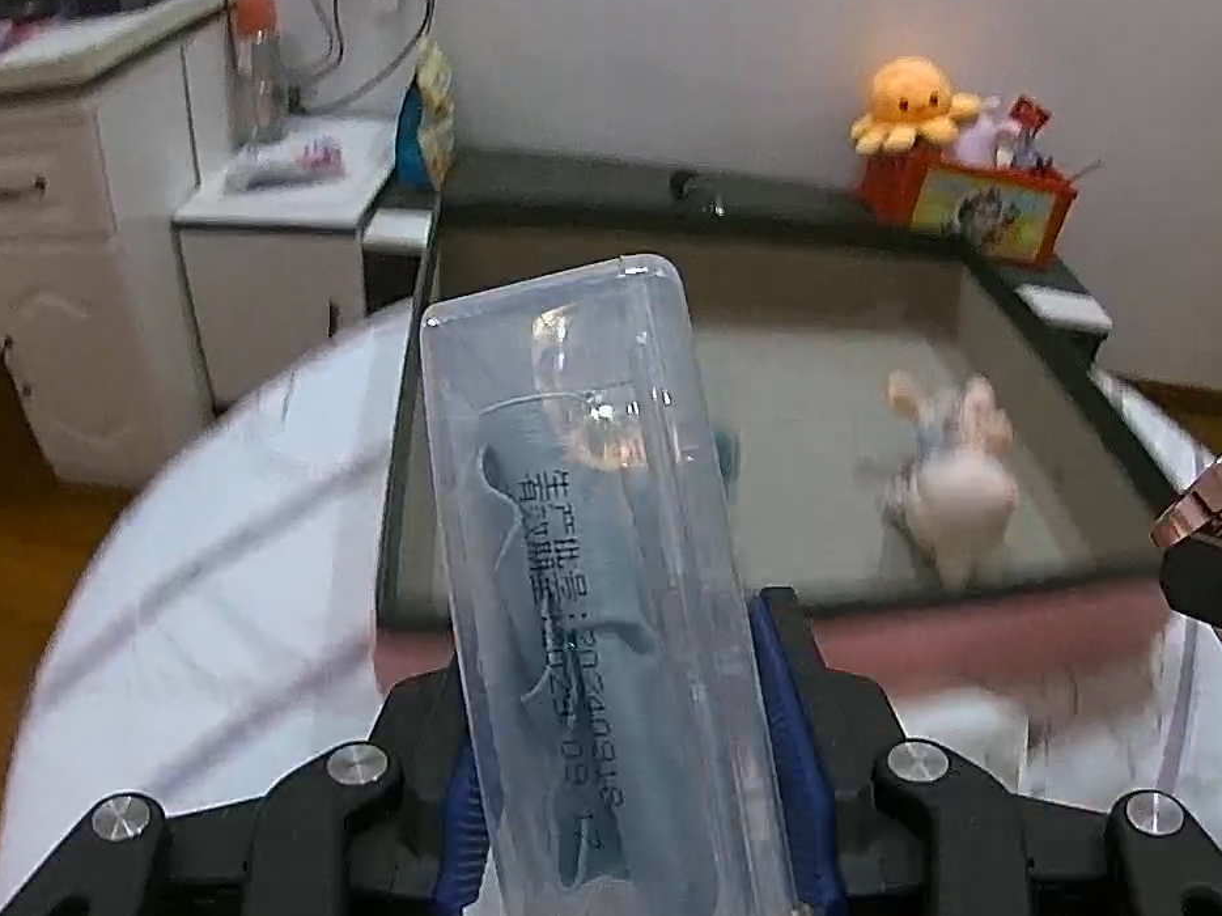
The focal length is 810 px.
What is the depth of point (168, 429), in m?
1.10
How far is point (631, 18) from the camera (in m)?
1.23
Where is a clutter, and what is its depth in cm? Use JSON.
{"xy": [911, 100], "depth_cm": 115.0}
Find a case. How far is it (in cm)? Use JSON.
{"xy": [606, 654], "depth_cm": 9.3}
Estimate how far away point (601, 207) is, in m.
0.38
